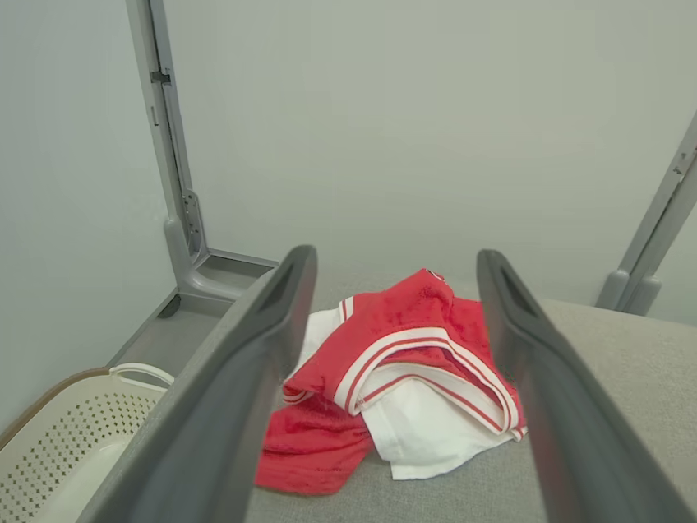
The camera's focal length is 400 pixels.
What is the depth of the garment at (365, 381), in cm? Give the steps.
Real size ≈ 16.6 cm
Edges: (337, 308), (402, 479)
Size in the image = √((402 - 337)² + (479 - 308)²) = 183 px
Distance from the camera = focal length × real size / size in the image = 400 × 16.6 / 183 = 36.3 cm
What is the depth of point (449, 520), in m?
0.292
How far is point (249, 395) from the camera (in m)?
0.070
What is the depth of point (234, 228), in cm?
97.4
